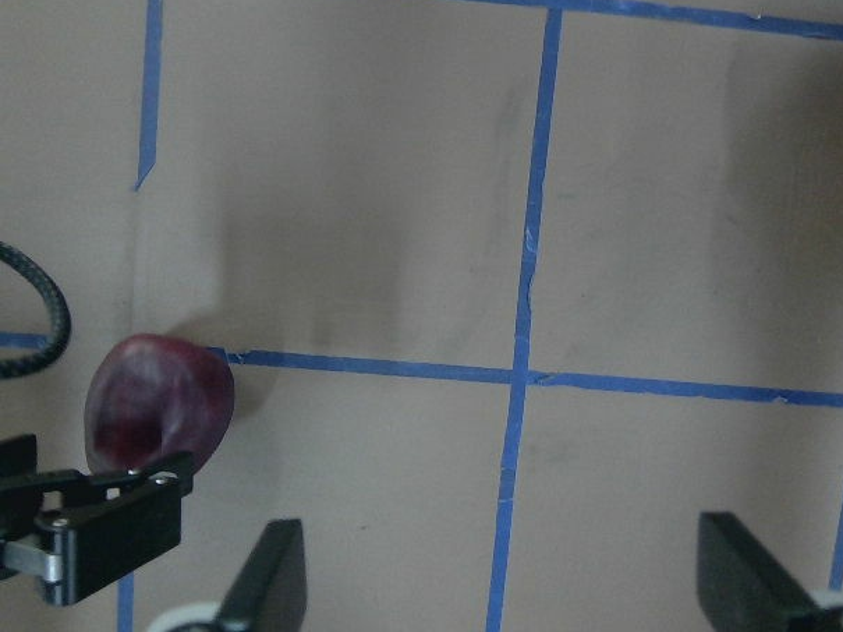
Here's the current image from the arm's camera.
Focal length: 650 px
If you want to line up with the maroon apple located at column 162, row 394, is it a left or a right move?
Left.
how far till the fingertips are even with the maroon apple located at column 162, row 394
7.9 in.
